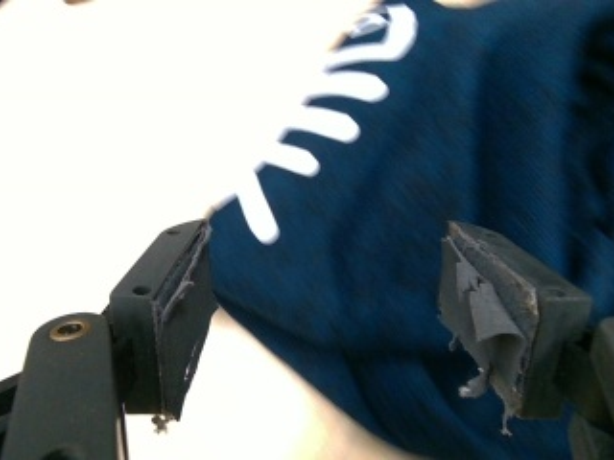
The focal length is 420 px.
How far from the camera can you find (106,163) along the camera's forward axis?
255mm

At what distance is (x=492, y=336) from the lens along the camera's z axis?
8.2cm

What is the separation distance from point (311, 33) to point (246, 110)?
0.079m

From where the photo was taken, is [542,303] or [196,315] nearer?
[542,303]

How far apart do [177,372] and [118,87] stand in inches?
10.78

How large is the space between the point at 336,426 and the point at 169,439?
0.227 ft

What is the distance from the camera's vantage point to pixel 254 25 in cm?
30.2

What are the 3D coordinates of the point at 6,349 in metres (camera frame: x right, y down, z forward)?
(-0.150, 0.060, 0.200)

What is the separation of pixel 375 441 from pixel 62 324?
126mm

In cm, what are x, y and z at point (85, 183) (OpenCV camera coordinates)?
(-13.6, -2.9, 24.9)

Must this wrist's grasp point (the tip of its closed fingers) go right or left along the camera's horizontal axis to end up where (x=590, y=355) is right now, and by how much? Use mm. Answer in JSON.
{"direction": "right", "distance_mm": 39}

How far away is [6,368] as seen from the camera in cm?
19.5

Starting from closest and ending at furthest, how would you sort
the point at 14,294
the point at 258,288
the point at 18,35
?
the point at 258,288 → the point at 14,294 → the point at 18,35

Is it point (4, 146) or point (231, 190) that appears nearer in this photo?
point (231, 190)

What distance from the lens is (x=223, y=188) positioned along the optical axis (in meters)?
0.230

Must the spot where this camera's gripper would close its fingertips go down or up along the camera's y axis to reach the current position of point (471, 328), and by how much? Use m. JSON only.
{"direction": "down", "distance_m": 0.019}

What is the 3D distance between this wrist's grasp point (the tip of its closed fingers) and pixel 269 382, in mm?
89

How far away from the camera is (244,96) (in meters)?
0.265

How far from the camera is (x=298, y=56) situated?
27.7 cm

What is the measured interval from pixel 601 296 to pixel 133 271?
16.9 cm

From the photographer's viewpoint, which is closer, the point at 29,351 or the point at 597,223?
the point at 29,351

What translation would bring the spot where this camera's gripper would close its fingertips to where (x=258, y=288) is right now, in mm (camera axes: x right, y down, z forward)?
(-26, 23, 66)

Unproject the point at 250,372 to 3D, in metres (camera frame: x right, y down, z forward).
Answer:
(-0.024, 0.061, 0.176)

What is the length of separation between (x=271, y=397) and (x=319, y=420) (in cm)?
2.2

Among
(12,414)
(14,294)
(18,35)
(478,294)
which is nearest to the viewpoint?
(12,414)

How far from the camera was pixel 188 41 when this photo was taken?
0.307 metres

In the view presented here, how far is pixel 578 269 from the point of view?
172 mm
